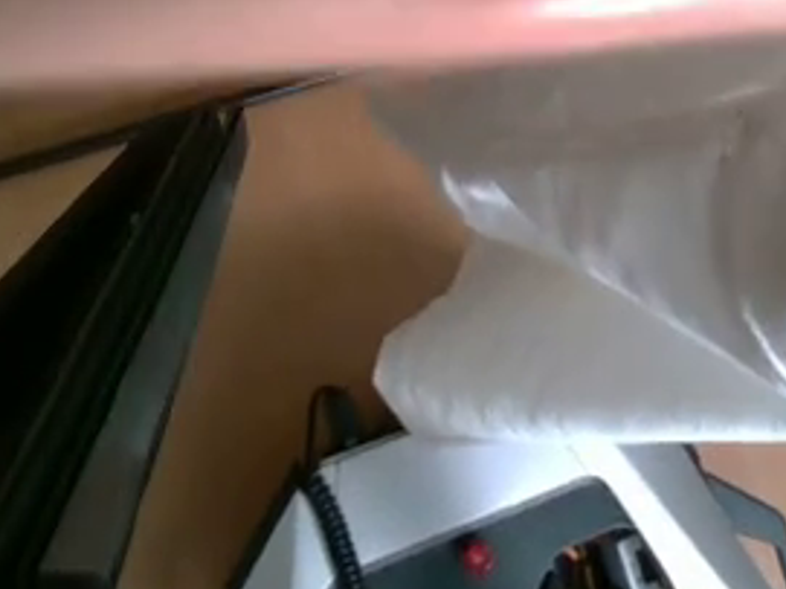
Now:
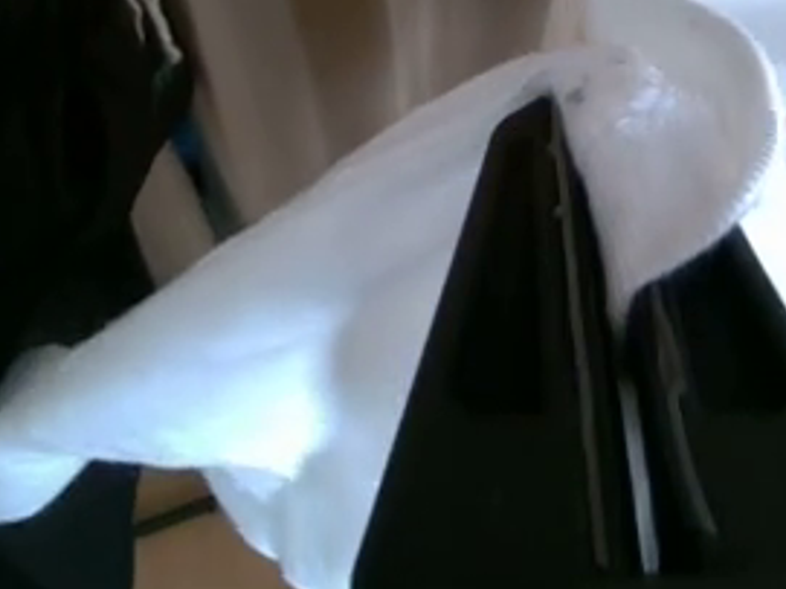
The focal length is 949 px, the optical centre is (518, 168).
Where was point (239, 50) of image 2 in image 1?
out of view
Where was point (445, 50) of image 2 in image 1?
out of view
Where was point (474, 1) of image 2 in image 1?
out of view
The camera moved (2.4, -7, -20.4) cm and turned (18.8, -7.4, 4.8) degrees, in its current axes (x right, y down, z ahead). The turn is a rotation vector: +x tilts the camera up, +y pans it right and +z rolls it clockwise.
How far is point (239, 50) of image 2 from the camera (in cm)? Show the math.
In image 1: out of view, so can't triangulate
Depth by eye ≈ 85.2 cm
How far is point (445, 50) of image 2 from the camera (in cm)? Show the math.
In image 1: out of view, so can't triangulate
Depth by eye ≈ 101.5 cm
